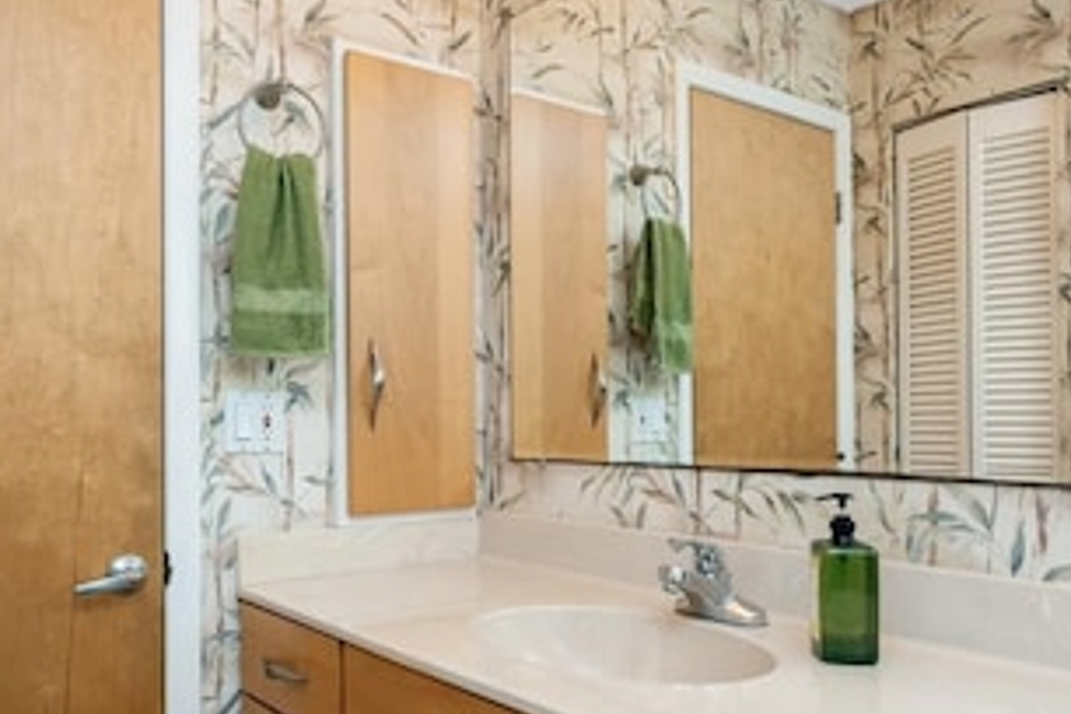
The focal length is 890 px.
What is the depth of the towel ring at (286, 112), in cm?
175.6
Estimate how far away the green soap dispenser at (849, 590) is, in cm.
115.7
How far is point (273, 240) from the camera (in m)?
1.64
